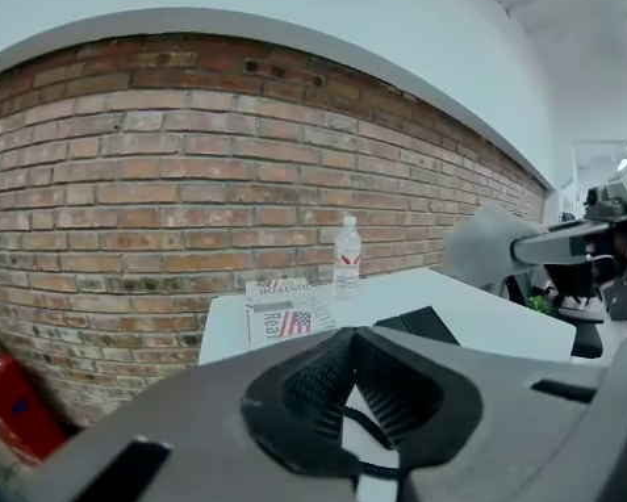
**How far apart are pixel <330, 74> and the telephone at <422, 322> in real space, point to point in centimetres? Answer in JSON.**
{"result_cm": 69.7}

**Could you estimate how far pixel <416, 99> is from the camera in centimetres? Answer in JSON.**
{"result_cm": 57.4}

**Check if the telephone at <422, 322> is closer to camera than the cloth at <484, 247>. Answer in JSON.**
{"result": false}

**In this picture, how far from the camera is pixel <379, 309> in centimetres? Answer in JSON.**
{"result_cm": 49.5}

**From this vantage point, how far off is pixel <413, 258> in centimetres? Answer in JSON.**
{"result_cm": 75.2}

